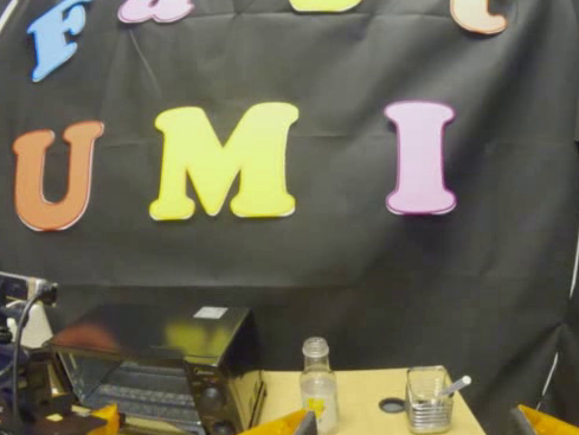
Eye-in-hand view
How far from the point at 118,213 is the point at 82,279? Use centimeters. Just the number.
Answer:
22.8
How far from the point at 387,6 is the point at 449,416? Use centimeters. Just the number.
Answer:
112.2
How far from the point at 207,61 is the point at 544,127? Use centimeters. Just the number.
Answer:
89.3
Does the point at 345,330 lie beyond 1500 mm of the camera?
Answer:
nope
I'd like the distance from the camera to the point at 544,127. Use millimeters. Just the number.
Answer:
798
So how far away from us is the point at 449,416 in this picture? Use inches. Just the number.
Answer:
19.7
